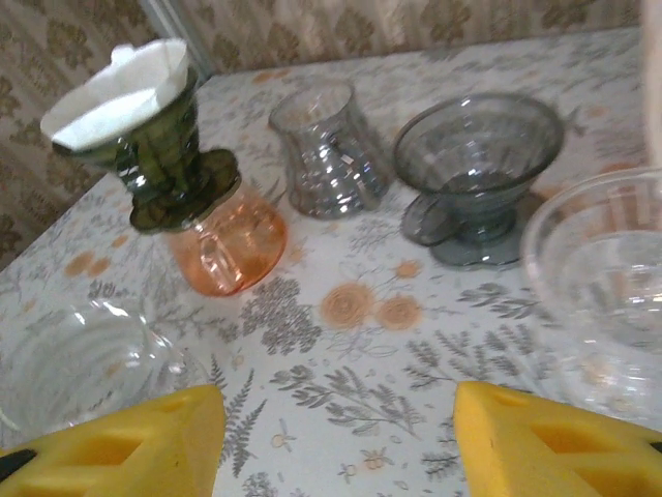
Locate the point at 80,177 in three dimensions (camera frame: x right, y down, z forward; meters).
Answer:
(-0.423, -0.117, 0.666)

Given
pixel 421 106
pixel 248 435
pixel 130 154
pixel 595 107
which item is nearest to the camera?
pixel 130 154

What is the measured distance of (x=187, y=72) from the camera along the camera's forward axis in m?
0.254

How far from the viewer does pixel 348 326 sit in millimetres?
294

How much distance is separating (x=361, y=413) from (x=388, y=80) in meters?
0.419

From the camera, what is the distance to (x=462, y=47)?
1.671 feet

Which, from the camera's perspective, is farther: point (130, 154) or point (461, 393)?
point (130, 154)

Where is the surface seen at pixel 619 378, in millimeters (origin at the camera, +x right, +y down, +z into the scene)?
(152, 69, 212)

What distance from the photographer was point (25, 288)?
487 mm

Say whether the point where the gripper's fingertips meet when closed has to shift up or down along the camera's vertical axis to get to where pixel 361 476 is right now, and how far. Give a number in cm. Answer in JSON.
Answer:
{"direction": "down", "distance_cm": 9.3}

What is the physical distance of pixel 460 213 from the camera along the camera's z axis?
0.254 meters

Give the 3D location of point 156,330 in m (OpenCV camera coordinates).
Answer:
(-0.158, 0.074, 0.359)

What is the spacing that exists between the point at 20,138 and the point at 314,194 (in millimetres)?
521

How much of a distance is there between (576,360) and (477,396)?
184 millimetres

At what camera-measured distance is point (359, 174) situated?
334mm

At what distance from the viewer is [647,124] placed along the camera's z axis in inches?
9.53

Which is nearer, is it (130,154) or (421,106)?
(130,154)

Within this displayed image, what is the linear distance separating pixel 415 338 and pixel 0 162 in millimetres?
643

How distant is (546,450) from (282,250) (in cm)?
31.6

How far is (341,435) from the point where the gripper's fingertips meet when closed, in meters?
0.170

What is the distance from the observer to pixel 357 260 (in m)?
0.332

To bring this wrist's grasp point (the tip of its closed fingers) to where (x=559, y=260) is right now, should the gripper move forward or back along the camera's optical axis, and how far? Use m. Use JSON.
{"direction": "forward", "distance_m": 0.106}

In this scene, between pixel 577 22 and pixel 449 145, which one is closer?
pixel 449 145

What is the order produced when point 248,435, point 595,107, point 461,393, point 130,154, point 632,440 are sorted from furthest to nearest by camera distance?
1. point 595,107
2. point 248,435
3. point 130,154
4. point 461,393
5. point 632,440

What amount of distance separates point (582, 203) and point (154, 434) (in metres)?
0.211

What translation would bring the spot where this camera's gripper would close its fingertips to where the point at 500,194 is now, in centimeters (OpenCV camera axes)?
(9.2, -6.6, 13.2)

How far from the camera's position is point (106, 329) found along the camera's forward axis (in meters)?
0.383
